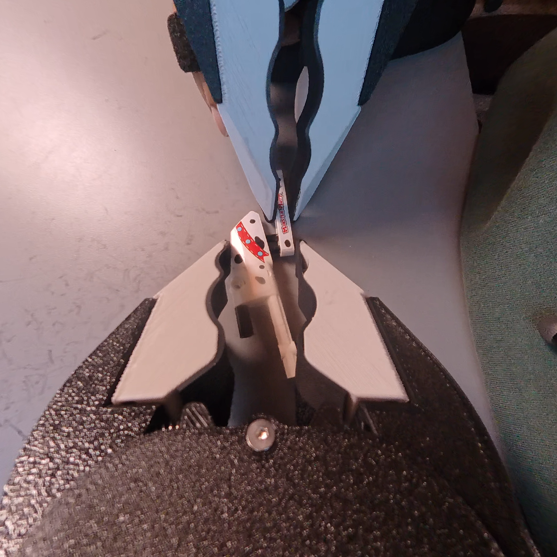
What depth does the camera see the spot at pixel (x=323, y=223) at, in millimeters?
I'd estimate 160 mm.

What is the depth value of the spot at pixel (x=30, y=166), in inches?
The depth is 6.2 in.

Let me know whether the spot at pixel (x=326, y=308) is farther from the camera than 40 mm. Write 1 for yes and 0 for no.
1

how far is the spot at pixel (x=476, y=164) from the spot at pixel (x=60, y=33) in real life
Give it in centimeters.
I get 30.4 cm.

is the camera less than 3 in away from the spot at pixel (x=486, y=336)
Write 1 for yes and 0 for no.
0

